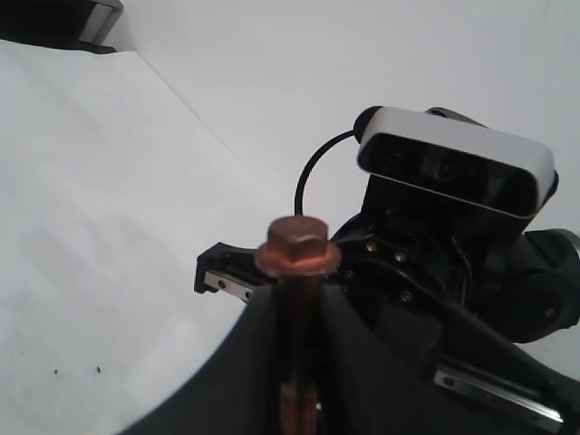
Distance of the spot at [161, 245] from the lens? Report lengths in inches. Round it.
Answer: I'd estimate 18 inches.
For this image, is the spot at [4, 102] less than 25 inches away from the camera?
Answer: Yes
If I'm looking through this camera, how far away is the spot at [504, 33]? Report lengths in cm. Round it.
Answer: About 61 centimeters.
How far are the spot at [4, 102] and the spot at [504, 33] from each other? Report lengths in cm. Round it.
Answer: approx 61 centimeters
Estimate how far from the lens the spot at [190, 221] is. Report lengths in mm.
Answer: The camera is 525 millimeters from the spot at [190, 221].
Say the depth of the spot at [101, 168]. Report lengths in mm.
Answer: It's about 478 millimeters away.
